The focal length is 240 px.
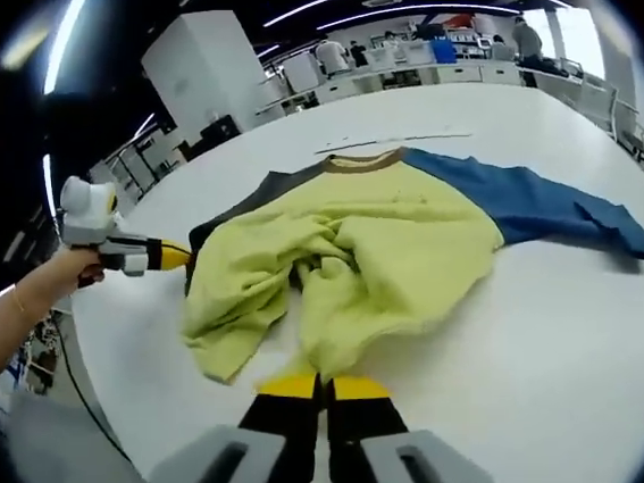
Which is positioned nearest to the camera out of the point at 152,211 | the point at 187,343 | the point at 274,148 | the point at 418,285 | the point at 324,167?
the point at 418,285

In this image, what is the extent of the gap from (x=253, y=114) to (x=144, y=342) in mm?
2885

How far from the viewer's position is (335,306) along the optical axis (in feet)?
0.458

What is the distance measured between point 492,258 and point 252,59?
11.650ft

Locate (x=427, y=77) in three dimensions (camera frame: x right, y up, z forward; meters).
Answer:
(1.789, 2.841, 3.099)

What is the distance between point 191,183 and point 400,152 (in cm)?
75.5

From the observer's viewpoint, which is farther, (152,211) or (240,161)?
(152,211)

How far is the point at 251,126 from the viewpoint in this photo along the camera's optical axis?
98.02 inches

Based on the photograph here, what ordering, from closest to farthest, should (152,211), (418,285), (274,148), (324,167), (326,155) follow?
1. (418,285)
2. (324,167)
3. (326,155)
4. (274,148)
5. (152,211)

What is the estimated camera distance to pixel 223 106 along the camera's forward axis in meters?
2.253

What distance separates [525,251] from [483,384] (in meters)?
0.118

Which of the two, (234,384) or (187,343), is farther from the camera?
(187,343)

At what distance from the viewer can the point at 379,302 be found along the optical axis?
0.130 metres

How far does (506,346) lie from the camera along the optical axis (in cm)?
10.6

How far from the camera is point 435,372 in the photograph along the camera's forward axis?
116 millimetres

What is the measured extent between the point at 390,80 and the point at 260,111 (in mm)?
2860

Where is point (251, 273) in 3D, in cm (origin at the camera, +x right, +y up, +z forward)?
(-5.3, -2.3, 17.3)

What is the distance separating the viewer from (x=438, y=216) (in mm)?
199

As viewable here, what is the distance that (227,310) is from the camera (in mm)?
169

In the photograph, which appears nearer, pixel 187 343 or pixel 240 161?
pixel 187 343

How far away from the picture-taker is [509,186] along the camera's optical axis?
19.9 centimetres

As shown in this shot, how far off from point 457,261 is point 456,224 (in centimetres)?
5.0

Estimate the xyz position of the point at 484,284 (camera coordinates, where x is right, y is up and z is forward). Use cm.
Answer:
(11.8, -2.9, 14.2)
